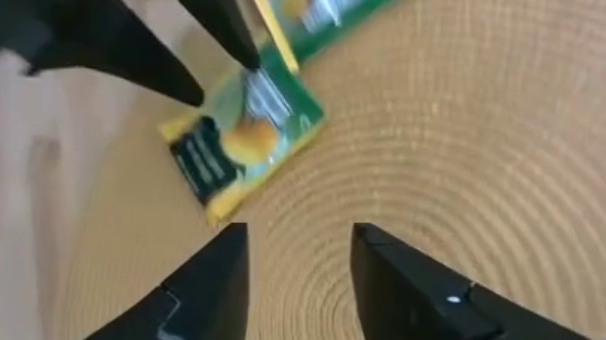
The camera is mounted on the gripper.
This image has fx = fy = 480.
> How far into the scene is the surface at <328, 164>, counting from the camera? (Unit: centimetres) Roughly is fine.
21 centimetres
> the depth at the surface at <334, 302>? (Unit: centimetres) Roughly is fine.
19 centimetres
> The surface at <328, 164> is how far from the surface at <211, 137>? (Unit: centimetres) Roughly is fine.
7 centimetres
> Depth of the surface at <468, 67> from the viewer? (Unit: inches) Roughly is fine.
7 inches
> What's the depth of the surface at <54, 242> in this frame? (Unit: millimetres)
283 millimetres
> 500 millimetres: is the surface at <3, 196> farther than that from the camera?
No
